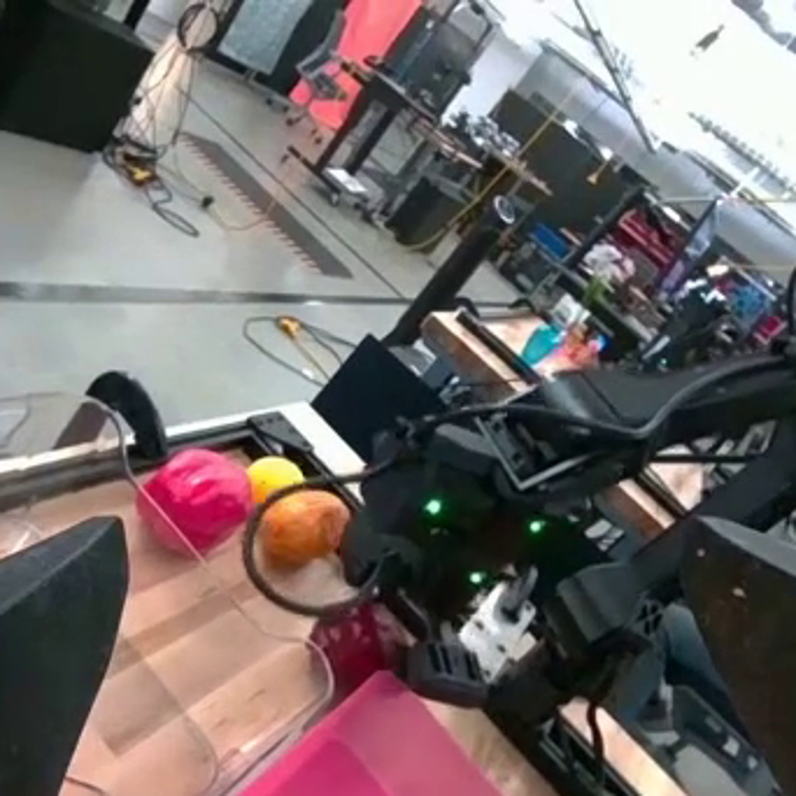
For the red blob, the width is 3.3 inches.
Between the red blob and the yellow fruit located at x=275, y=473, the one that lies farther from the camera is the yellow fruit.
